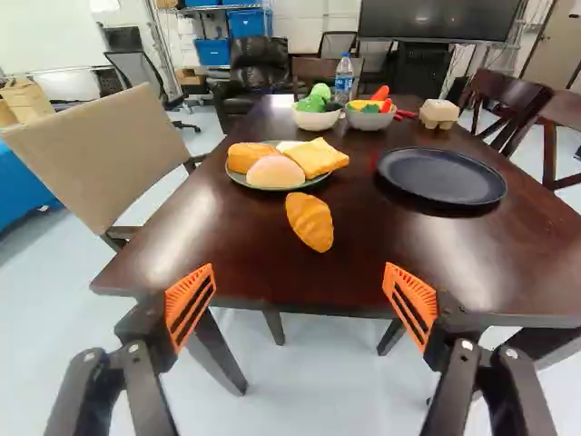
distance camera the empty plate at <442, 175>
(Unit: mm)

Around 488 mm.

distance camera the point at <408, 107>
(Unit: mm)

Around 941 mm.

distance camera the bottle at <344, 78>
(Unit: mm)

Around 743 mm.

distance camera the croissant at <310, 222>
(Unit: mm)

Around 318 mm.

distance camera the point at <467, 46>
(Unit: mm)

Around 3023 mm.

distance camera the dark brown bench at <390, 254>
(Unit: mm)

Around 315 mm.

